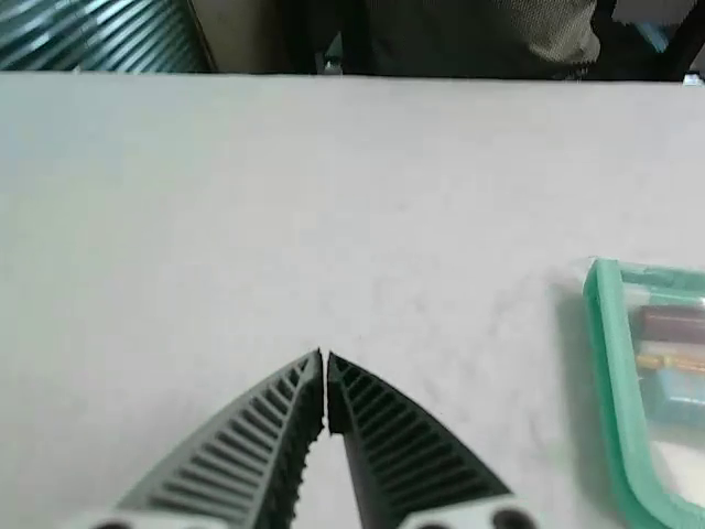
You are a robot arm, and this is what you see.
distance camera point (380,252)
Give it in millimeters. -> About 314 mm from the camera.
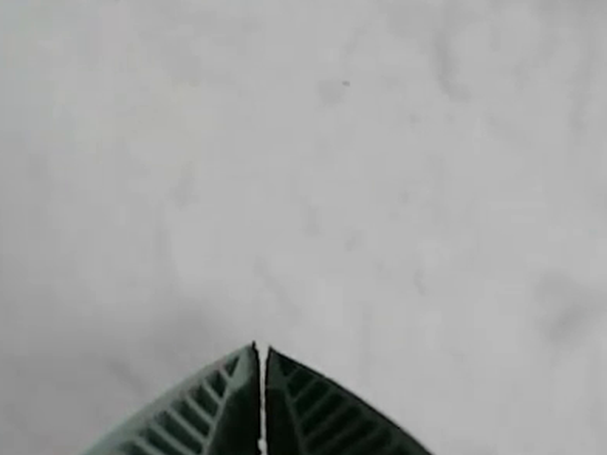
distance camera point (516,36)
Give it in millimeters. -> About 168 mm from the camera.
